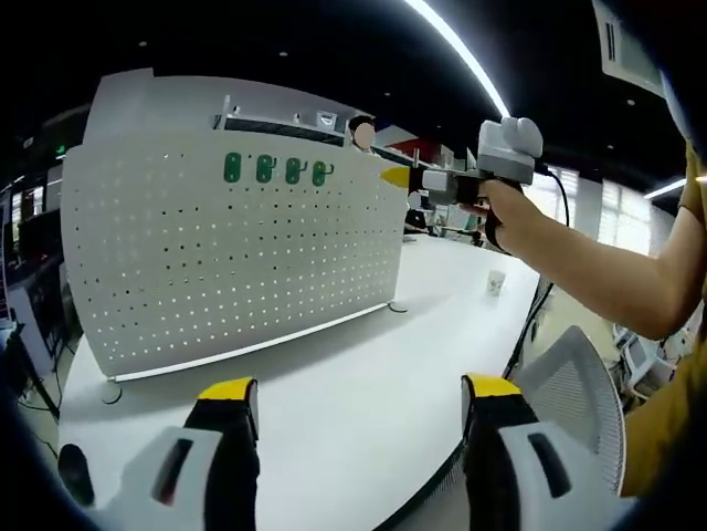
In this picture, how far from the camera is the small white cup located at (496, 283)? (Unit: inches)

Approximately 29.6 inches.

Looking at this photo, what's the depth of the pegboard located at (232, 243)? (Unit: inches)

12.4 inches, roughly.

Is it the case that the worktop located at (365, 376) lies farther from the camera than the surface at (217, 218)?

yes

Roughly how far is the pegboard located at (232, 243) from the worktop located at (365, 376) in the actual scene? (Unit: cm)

~29.8 centimeters

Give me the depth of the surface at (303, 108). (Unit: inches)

About 103.3 inches.

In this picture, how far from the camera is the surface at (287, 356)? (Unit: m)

The camera is 0.388 meters from the surface at (287, 356).

